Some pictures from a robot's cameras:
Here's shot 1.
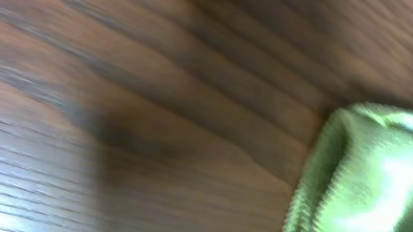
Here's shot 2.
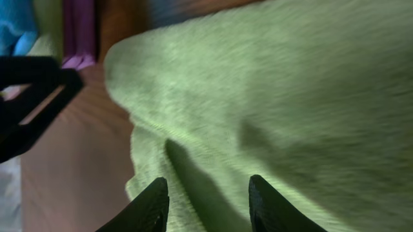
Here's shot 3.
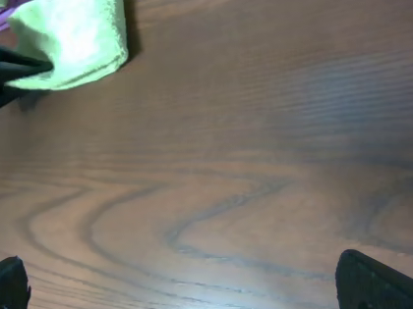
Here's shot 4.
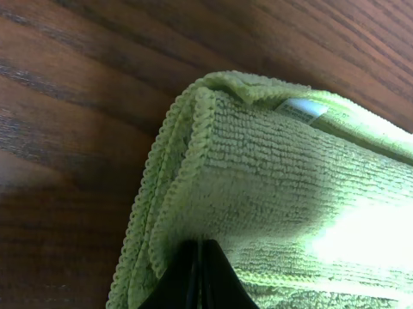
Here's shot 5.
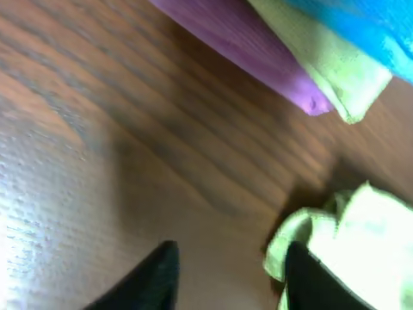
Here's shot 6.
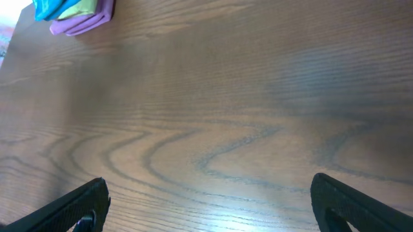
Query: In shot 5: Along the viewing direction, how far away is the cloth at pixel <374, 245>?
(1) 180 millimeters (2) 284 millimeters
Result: (1) 180 millimeters
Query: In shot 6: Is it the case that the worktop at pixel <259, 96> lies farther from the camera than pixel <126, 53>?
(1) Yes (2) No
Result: (2) No
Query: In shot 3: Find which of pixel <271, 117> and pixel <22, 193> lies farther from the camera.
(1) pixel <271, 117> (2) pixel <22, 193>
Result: (2) pixel <22, 193>
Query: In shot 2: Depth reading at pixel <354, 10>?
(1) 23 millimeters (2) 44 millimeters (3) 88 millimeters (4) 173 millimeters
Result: (3) 88 millimeters
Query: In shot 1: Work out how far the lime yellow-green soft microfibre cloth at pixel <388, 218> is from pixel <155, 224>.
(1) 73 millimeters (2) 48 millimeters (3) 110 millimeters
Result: (3) 110 millimeters
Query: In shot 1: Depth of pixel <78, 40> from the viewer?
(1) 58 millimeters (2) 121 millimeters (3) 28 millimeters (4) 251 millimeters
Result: (2) 121 millimeters
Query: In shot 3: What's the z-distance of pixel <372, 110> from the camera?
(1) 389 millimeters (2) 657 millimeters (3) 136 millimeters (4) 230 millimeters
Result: (4) 230 millimeters
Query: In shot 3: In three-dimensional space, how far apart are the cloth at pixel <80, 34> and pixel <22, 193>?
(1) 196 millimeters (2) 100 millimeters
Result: (1) 196 millimeters
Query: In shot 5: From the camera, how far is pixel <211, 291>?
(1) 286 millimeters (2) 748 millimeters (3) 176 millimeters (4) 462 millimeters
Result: (3) 176 millimeters
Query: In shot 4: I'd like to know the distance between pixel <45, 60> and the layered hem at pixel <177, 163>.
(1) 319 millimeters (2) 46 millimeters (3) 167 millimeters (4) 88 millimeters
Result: (2) 46 millimeters
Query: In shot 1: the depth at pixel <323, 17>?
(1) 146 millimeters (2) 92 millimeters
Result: (1) 146 millimeters
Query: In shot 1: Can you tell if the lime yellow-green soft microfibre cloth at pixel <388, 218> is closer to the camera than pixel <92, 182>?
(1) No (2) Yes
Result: (1) No
